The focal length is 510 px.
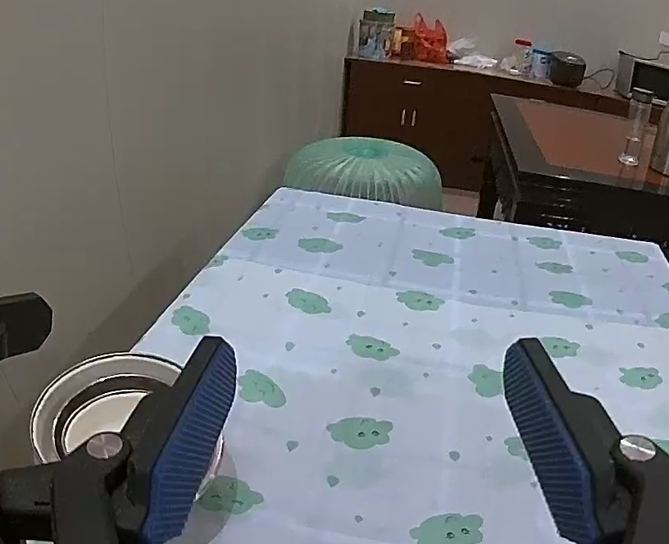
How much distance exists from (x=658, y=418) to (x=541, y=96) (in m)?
2.686

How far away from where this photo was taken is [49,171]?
2.303 feet

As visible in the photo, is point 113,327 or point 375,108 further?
point 375,108

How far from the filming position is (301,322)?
0.658m

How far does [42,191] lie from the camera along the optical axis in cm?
69.4

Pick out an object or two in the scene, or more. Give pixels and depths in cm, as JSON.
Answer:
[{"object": "brown sideboard", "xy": [410, 121], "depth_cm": 294.3}, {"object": "pale blue cloth", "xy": [443, 347], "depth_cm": 62.6}]

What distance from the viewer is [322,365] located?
0.592 meters

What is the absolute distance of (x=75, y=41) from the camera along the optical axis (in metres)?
0.679

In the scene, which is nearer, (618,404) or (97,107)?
(618,404)

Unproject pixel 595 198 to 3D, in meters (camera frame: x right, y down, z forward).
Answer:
(0.638, -0.169, 1.108)

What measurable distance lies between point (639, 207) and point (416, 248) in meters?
0.683

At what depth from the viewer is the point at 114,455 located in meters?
0.078

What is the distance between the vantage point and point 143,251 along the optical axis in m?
1.048

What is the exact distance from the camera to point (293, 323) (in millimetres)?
657

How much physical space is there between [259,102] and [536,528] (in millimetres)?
1478

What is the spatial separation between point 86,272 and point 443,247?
2.117ft

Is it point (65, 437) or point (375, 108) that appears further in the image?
point (375, 108)

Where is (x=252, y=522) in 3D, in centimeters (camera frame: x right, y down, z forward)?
(-7.6, 22.6, 41.0)
